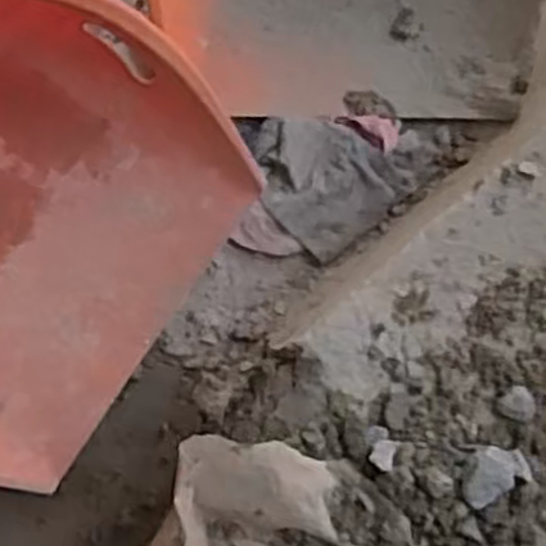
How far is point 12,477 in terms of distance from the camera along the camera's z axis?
82.5 centimetres

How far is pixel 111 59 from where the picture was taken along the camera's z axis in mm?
811

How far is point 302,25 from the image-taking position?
986mm

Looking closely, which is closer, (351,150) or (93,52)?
(93,52)

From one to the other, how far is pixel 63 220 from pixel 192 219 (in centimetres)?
12.6

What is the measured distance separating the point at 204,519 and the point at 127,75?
39.9cm

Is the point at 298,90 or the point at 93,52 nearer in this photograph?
the point at 93,52

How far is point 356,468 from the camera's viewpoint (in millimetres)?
769

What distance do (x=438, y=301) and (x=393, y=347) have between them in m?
0.059

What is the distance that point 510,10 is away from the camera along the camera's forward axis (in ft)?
3.231

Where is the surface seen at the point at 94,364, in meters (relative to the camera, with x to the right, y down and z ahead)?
(-0.174, 0.088, 0.869)

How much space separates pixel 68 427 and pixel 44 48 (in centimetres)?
36.3

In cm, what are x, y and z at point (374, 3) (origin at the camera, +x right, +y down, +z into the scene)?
(11.4, -30.1, 98.6)

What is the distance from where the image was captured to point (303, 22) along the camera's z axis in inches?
38.81

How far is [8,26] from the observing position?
779 mm

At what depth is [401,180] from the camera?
97.2cm

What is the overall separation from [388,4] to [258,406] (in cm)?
47.4

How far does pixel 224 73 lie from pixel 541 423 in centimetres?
45.5

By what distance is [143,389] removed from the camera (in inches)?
37.11

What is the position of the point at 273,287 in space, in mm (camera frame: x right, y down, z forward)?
(-1, 13, 960)
